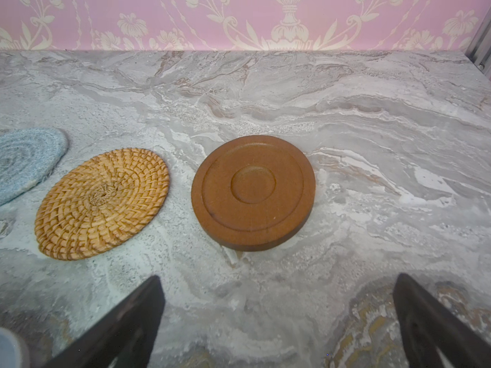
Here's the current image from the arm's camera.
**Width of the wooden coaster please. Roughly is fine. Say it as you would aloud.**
Eleven centimetres.

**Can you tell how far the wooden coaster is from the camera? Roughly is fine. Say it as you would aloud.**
Twenty-one centimetres.

